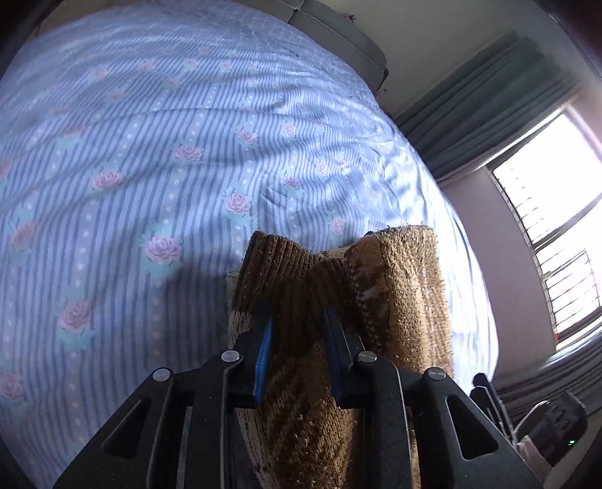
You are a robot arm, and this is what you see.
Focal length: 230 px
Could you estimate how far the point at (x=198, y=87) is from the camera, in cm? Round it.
That's 20 cm.
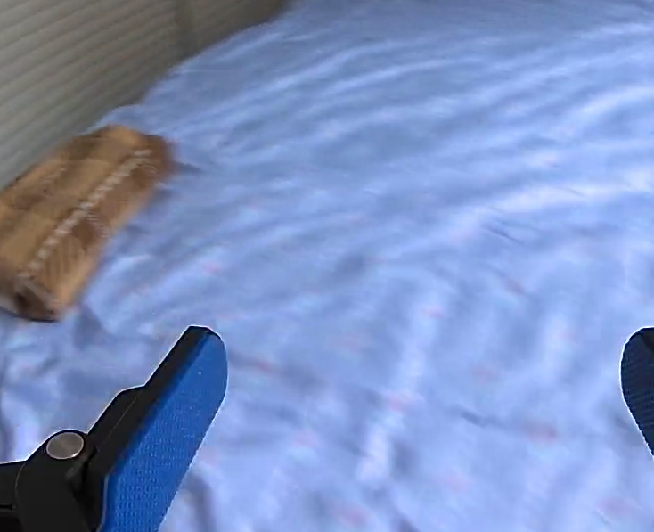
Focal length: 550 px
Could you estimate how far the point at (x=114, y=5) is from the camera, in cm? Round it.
That's 136 cm.
